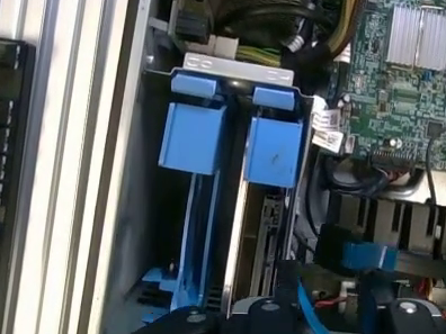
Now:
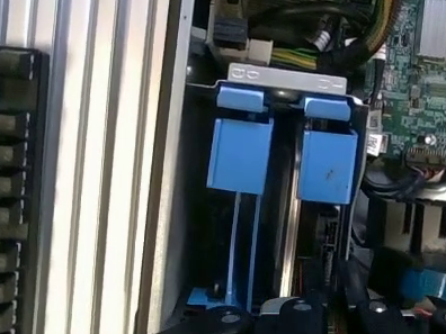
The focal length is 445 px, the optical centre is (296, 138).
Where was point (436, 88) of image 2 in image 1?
[403, 93]
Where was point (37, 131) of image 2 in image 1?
[20, 118]
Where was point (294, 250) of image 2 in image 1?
[240, 229]
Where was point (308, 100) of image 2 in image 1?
[256, 90]
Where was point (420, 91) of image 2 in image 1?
[388, 96]
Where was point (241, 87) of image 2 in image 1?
[195, 75]
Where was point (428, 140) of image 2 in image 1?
[393, 142]
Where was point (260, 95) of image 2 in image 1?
[213, 83]
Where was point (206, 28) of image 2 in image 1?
[168, 21]
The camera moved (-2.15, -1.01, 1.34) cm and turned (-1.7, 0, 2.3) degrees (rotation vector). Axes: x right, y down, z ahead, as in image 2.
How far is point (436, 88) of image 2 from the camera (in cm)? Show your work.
Match in image 1: (403, 93)
Lens distortion: small
Without the rotation = (403, 93) rotated by (1.7, 0, -2.3) degrees = (401, 75)
Parallax in x = 401 − 436 = -35 px
Pixels from centre = 401 − 296 = 105 px
Depth = (focal length × move right − pixels from centre × move ahead) / parallax = (445 × (-2.15) − 105 × 1.34) / (-35) = (-956.75 − 140.7) / (-35) = -1097.45 / (-35) = 31.4 cm
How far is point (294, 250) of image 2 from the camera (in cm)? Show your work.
Match in image 1: (240, 229)
Lens distortion: small
Without the rotation = (240, 229) rotated by (1.7, 0, -2.3) degrees = (244, 217)
Parallax in x = 244 − 294 = -50 px
Pixels from centre = 244 − 296 = -52 px
Depth = (focal length × move right − pixels from centre × move ahead) / parallax = (445 × (-2.15) − (-52) × 1.34) / (-50) = (-956.75 − (-69.68)) / (-50) = -887.07 / (-50) = 17.7 cm
